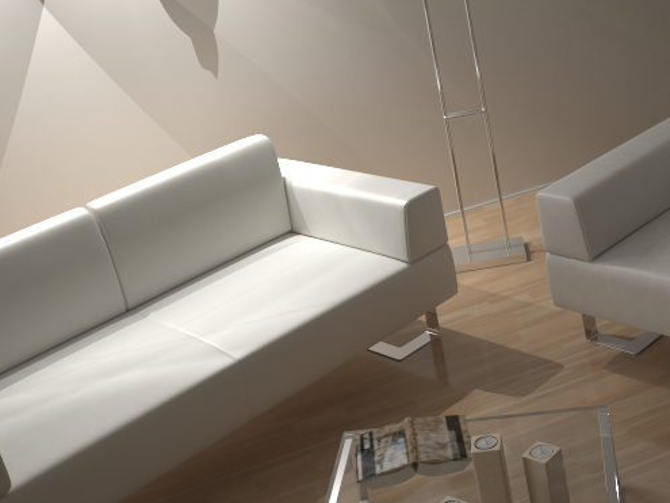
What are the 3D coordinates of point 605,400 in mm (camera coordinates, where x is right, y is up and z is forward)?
(810, -436, 3692)

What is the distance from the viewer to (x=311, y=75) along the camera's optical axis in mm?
4935

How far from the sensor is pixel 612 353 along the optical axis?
155 inches

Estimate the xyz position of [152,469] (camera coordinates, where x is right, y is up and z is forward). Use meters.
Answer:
(-0.49, -0.57, 3.43)

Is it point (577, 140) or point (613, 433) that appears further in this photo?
point (577, 140)

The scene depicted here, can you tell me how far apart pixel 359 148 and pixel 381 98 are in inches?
9.1

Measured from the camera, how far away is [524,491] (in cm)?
294

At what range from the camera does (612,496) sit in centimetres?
284

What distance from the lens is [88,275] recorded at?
3900 mm

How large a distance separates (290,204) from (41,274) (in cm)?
95

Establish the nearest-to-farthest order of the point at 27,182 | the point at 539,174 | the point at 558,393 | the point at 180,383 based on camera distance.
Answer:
the point at 180,383 → the point at 558,393 → the point at 27,182 → the point at 539,174

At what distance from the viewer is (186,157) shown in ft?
16.1

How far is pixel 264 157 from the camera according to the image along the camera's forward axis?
431 cm

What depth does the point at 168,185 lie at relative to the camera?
4.09 meters

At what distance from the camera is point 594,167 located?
382cm

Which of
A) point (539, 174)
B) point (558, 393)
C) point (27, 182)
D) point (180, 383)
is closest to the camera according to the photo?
point (180, 383)

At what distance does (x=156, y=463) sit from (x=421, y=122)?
2195 mm

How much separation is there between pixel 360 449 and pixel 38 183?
2.15m

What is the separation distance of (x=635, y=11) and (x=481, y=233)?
126cm

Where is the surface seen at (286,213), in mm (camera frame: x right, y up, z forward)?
(-175, 136, 4349)

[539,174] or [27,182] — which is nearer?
[27,182]

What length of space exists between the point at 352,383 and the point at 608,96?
6.66ft

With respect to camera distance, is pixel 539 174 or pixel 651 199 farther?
pixel 539 174
